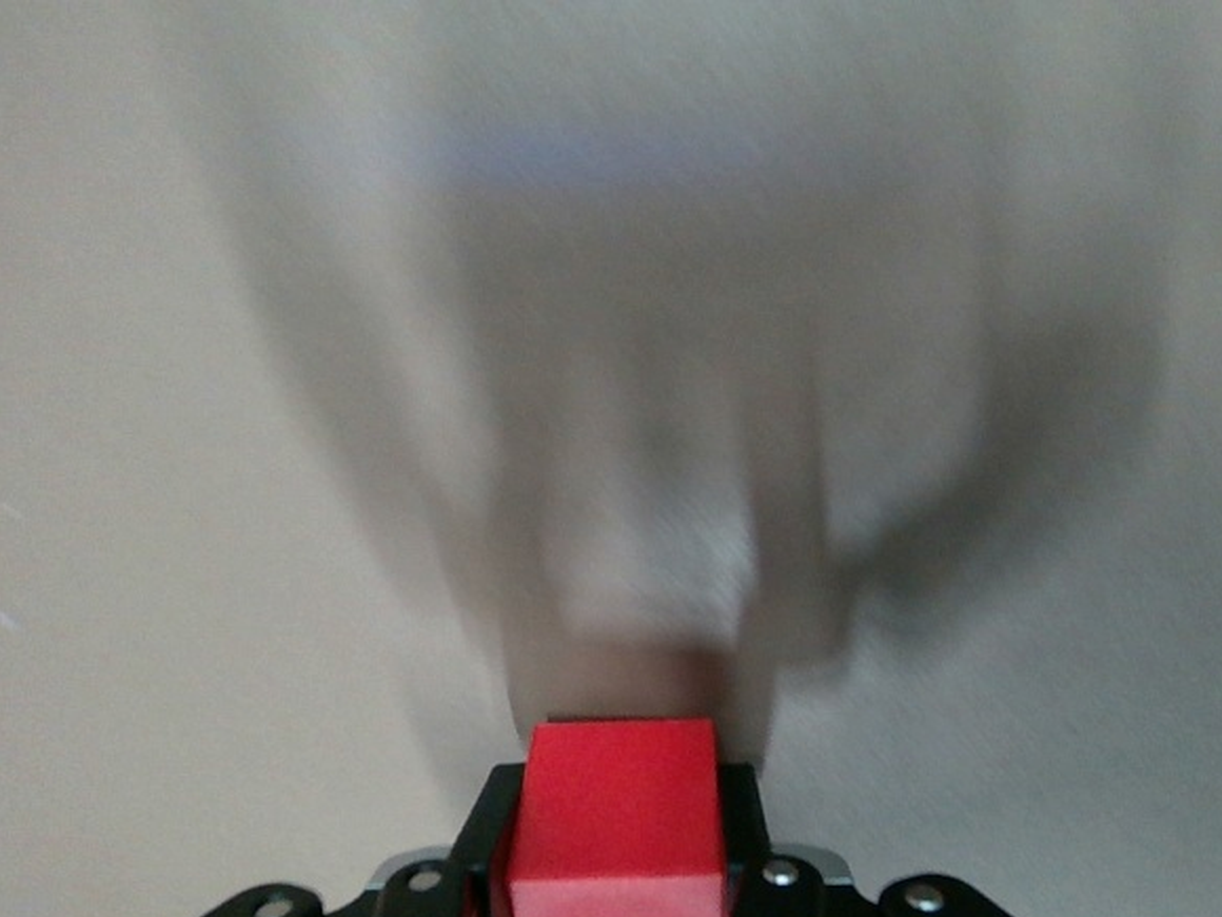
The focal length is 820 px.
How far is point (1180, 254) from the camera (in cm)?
11.1
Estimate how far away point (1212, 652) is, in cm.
13.9
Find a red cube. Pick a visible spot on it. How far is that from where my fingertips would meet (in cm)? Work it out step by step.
Where the fingertips would meet: at (623, 806), depth ≈ 16.4 cm
Red cube: at (622, 884), depth ≈ 12.7 cm
Forward = object depth - fingertip depth = 12.7 - 16.4 = -3.7 cm
Right of the fingertips ≈ 0.2 cm
Down from the fingertips ≈ -0.1 cm
Total distance = √(forward² + right² + down²) = √((-3.7)² + 0.2² + (-0.1)²) = 3.7 cm
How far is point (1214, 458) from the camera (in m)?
0.124
